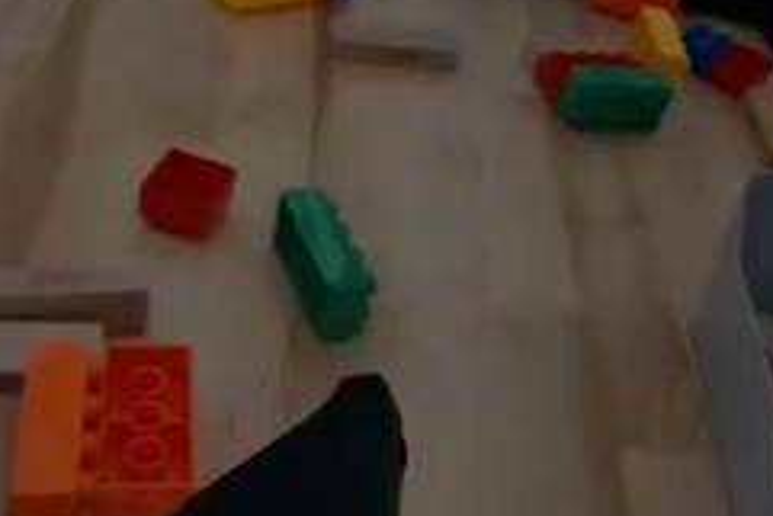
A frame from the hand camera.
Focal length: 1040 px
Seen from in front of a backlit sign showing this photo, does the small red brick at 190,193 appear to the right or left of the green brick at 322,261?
left

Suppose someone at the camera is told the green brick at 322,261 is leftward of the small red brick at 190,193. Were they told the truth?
no

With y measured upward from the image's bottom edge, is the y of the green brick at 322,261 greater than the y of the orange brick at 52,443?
yes

